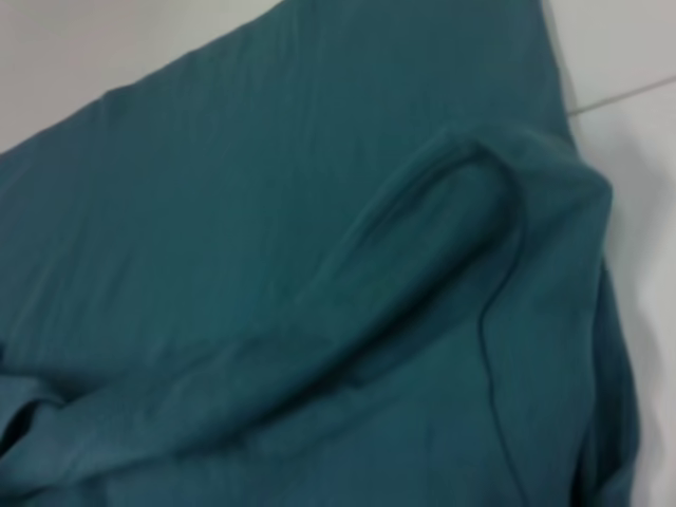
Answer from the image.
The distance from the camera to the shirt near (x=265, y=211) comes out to 37.6 centimetres.
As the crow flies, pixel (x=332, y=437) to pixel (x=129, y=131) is 33.3 centimetres.
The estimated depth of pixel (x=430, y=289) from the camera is 28.3 centimetres.
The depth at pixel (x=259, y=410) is 29.6 centimetres.
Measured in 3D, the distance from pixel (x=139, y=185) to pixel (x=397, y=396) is 27.7 centimetres.
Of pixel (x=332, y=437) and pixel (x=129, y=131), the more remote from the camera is pixel (x=129, y=131).
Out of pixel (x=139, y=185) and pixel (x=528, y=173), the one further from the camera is pixel (x=139, y=185).
